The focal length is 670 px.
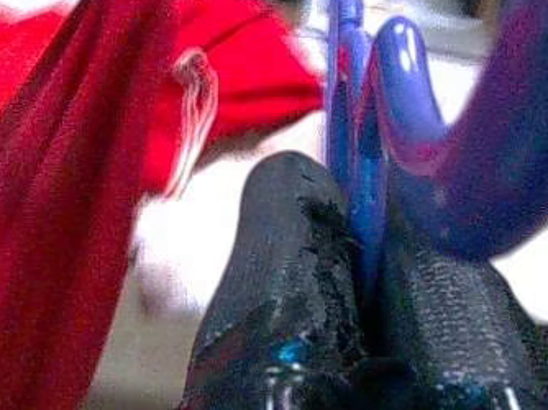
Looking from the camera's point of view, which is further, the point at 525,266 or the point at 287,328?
the point at 525,266

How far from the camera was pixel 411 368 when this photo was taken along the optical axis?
6.2 centimetres

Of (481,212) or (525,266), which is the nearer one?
(481,212)

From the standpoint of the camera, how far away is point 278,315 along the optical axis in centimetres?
6.2

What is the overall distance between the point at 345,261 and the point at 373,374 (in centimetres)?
1.3

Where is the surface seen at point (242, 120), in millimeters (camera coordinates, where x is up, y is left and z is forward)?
(68, 25, 531)

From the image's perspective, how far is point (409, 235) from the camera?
0.072 meters

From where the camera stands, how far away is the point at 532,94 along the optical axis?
51 mm

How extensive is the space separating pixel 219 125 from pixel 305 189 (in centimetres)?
44.2

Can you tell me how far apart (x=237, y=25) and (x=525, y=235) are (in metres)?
0.551

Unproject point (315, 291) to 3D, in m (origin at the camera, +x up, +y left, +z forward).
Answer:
(-0.008, -0.004, 0.065)

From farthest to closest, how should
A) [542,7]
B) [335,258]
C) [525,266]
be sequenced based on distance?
[525,266] → [335,258] → [542,7]

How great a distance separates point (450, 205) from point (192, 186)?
420 mm

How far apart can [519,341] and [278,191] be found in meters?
0.033

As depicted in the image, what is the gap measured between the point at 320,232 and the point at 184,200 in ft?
1.279

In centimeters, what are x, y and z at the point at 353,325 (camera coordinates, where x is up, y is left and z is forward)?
(-1.1, -0.8, 6.5)

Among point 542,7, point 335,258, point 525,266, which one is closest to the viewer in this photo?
point 542,7

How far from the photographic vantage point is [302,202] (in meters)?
0.079

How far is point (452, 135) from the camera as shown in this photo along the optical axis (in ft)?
0.200

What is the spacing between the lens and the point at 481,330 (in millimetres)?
63

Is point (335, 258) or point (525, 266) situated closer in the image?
point (335, 258)

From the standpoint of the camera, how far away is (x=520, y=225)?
5.9 centimetres

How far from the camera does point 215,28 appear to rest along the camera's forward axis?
0.576 meters
